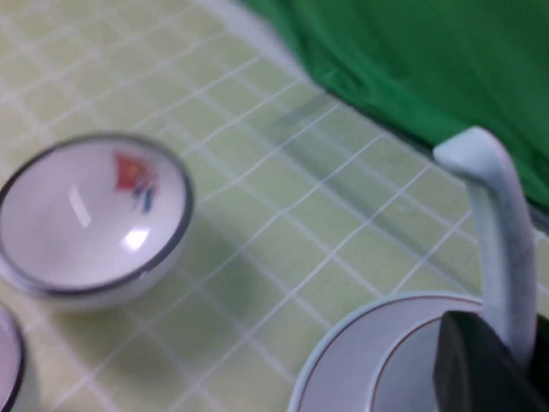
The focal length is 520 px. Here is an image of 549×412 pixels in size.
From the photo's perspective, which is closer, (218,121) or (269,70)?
(218,121)

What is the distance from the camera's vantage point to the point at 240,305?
0.33 metres

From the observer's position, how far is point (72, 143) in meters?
0.34

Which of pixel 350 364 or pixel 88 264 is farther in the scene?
pixel 88 264

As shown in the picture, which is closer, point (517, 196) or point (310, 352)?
point (517, 196)

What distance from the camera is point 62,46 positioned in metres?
0.50

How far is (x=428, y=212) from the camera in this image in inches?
14.89

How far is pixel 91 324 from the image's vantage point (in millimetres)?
319

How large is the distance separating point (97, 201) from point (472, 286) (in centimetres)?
25.7

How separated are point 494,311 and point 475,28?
0.33 meters

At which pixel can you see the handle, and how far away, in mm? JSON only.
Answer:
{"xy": [498, 229], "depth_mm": 90}

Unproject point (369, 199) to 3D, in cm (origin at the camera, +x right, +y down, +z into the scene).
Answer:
(7.1, -0.5, 38.5)

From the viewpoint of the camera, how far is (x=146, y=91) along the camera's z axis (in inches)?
18.14

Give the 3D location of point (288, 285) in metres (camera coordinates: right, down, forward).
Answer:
(0.009, 0.052, 0.337)

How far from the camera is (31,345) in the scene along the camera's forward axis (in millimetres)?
310

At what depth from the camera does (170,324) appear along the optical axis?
12.58 inches

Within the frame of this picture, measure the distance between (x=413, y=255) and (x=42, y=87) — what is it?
340 mm

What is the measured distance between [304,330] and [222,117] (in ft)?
0.67
